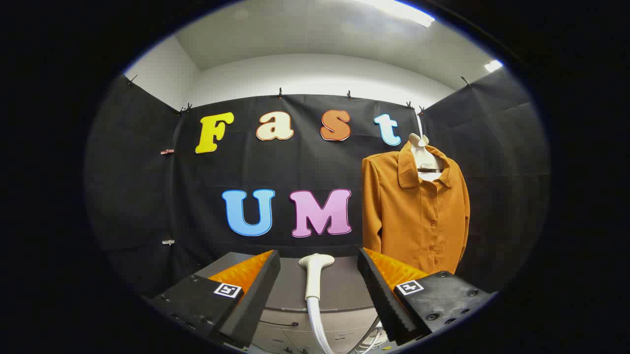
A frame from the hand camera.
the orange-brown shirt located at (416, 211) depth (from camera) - 40.3 centimeters
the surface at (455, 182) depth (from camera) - 42.1 centimeters
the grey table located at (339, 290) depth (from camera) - 33.1 centimeters
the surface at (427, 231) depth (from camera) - 39.1 centimeters
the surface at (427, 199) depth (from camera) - 40.5 centimeters
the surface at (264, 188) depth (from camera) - 89.7 centimeters
